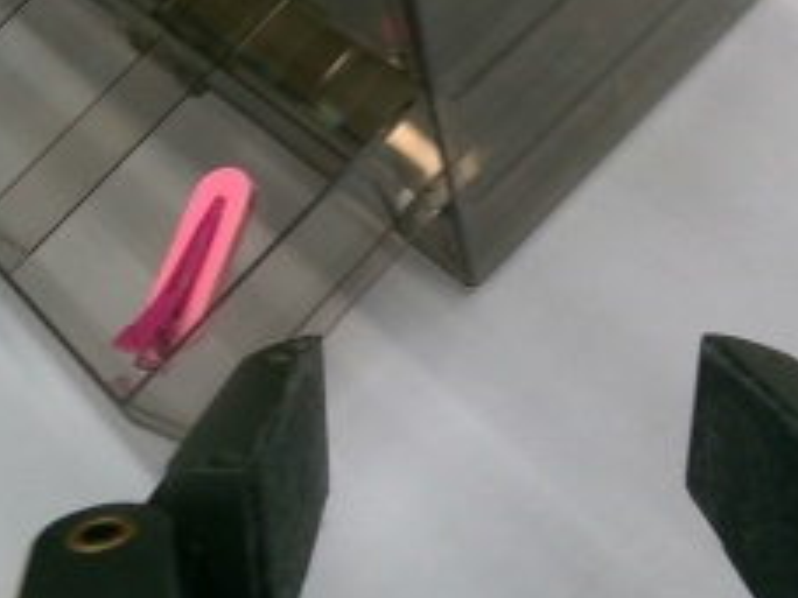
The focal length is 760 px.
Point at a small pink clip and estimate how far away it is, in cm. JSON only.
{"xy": [211, 222], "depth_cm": 17.4}
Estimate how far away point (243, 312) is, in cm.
14.7
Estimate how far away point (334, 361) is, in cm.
20.0
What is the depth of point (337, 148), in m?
0.225
